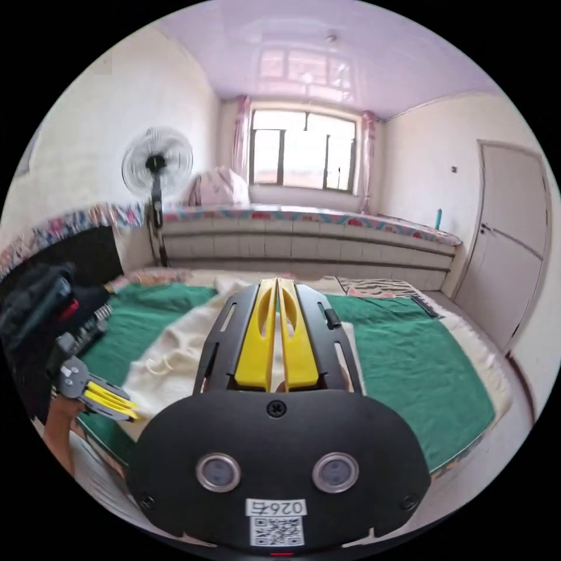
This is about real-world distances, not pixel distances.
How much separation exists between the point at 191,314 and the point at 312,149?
4.011 m

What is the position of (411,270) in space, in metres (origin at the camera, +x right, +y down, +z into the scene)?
(1.610, -0.185, 1.657)

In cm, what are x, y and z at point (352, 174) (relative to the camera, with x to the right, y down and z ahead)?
(167.0, -261.1, 314.2)

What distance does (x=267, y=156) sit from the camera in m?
2.901

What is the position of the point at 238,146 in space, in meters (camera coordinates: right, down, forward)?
(-0.877, -2.805, 2.552)

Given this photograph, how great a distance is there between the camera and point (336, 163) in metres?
3.042

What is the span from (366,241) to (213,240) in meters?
1.485

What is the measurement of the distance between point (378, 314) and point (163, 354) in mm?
877

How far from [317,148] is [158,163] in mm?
3498

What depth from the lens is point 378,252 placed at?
60.33 inches

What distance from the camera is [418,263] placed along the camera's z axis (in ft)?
5.289

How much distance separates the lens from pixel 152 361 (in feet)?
1.221

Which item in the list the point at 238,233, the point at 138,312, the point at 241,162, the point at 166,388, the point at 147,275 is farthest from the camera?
the point at 241,162

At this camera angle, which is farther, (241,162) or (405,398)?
(241,162)

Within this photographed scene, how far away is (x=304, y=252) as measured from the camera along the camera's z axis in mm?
1525

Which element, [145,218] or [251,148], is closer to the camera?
[145,218]

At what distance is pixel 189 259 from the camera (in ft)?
4.932

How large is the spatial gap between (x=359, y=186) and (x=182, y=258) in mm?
3901

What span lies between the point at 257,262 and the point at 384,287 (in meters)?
1.110

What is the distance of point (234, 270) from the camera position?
5.016 ft

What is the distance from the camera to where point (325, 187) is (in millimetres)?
3272

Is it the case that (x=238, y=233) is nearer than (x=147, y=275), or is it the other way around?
(x=147, y=275)

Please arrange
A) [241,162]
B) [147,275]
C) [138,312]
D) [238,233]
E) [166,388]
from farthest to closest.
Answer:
[241,162], [238,233], [147,275], [138,312], [166,388]
